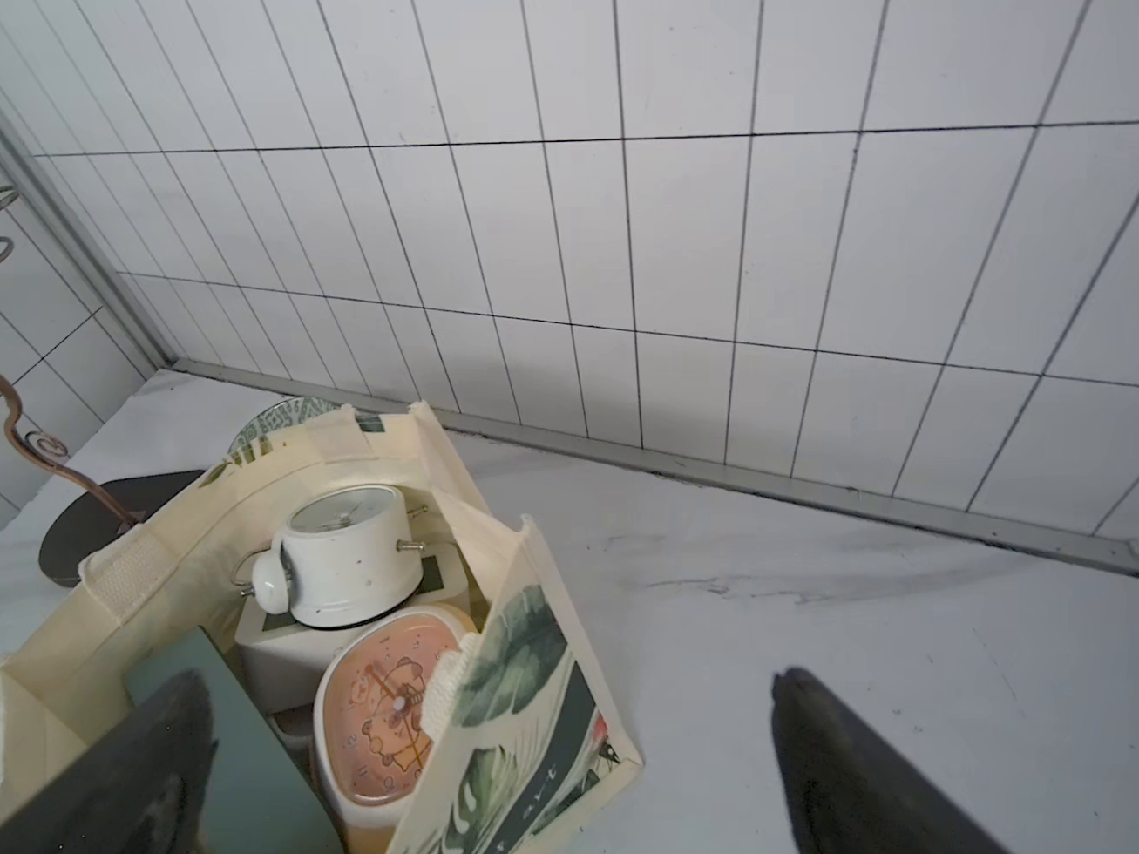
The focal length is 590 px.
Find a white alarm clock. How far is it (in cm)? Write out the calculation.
Pixel: (337, 568)
Endpoints: (253, 591), (410, 533)
Apparent size = sqrt((410 - 253)^2 + (591 - 533)^2) = 167 px
True size ≈ 9.3 cm
Distance from the camera = focal length * true size / apparent size = 590 * 9.3 / 167 = 32.9 cm
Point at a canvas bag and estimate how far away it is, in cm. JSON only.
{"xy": [535, 753], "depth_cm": 28.2}
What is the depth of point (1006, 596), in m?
0.424
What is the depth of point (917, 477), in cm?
47.2
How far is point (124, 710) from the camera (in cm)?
31.2
